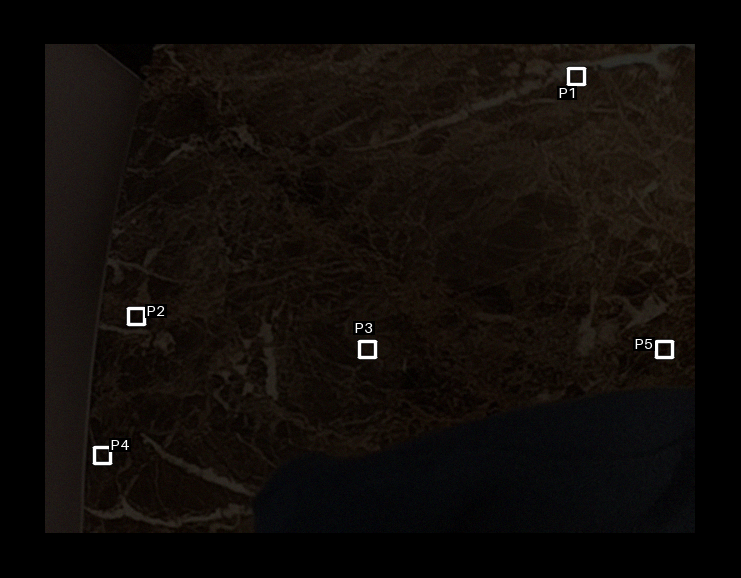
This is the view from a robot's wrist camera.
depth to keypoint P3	23.3 centimeters
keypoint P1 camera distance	23.1 centimeters
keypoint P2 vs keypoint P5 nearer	keypoint P5
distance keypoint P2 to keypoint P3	14.7 centimeters
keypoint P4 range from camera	26.9 centimeters
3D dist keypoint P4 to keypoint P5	30.5 centimeters
